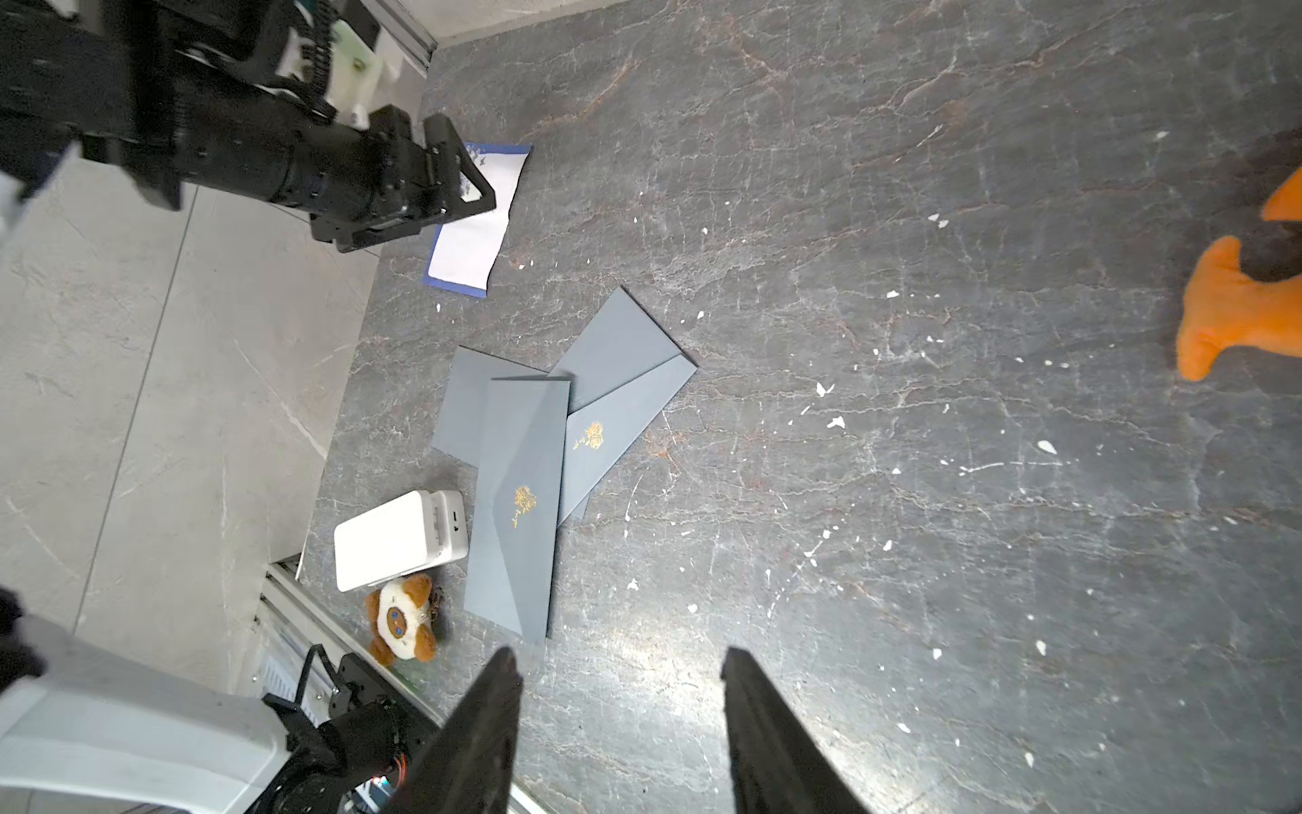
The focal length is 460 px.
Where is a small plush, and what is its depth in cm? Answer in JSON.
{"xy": [404, 603], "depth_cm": 44.8}
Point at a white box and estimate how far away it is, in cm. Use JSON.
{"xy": [409, 535], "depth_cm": 43.5}
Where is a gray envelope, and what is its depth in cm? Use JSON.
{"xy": [607, 425], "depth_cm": 40.4}
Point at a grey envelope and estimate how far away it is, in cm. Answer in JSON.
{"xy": [517, 490], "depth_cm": 44.0}
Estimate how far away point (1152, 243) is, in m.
0.26
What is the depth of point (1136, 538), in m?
0.24
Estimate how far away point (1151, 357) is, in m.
0.25
